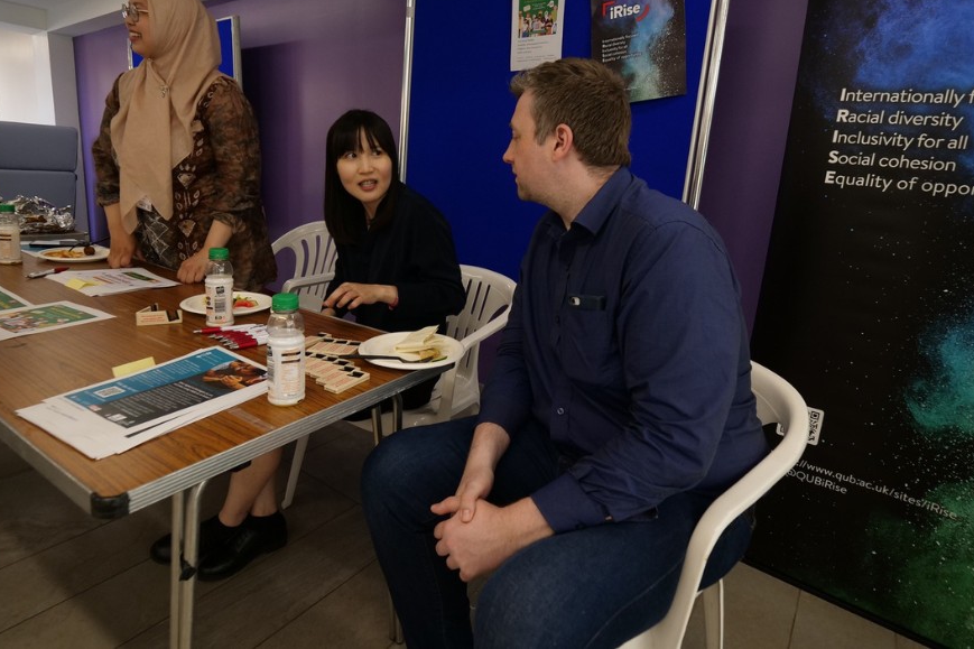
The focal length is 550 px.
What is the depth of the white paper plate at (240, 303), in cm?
145.5
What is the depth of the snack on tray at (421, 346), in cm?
118.8
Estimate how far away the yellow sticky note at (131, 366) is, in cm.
103.7
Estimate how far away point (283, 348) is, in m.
0.936
